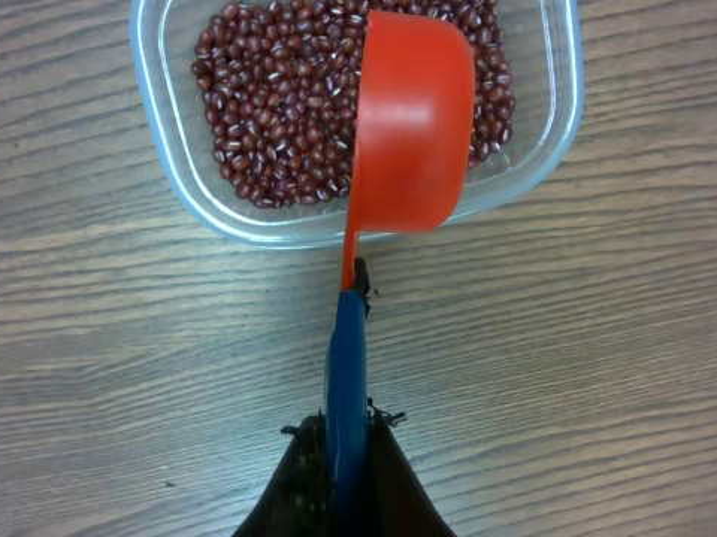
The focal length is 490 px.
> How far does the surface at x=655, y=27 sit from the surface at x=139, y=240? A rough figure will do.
0.29 meters
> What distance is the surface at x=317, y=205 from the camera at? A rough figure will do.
0.21 meters
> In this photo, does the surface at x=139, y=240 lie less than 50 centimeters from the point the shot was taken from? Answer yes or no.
Yes
